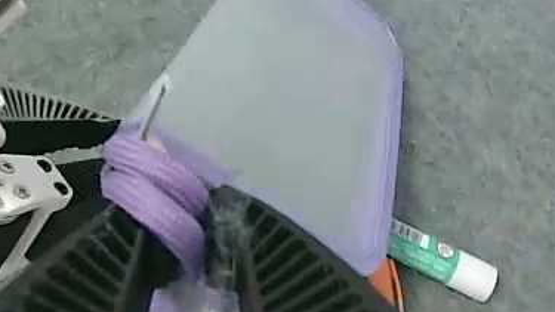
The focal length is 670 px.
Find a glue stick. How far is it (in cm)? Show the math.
Location: (432, 258)
Endpoints: (432, 278), (448, 245)
Apparent span = √((448 - 432)² + (278 - 245)²) = 37 px
True span ≈ 1.9 cm
Distance = focal length × true span / apparent span = 670 × 1.9 / 37 = 34.4 cm
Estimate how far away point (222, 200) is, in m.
0.124
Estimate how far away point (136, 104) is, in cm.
39.4
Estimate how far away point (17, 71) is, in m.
0.394
